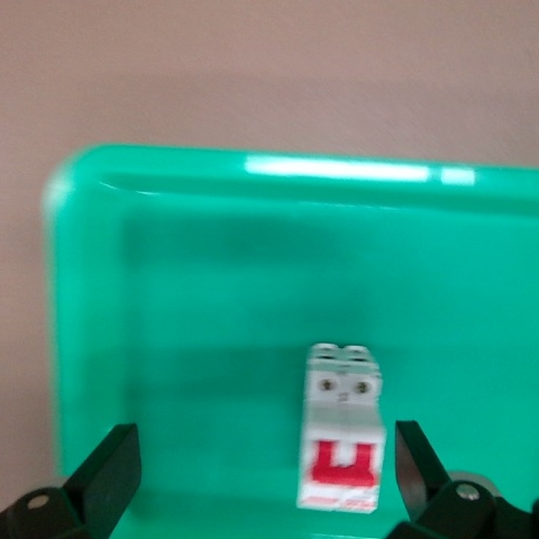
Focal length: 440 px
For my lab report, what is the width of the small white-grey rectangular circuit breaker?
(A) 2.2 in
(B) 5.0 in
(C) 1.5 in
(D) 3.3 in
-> C
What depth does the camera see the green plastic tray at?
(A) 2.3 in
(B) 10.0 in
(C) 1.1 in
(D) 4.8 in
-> B
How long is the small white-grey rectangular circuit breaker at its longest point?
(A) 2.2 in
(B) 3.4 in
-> B
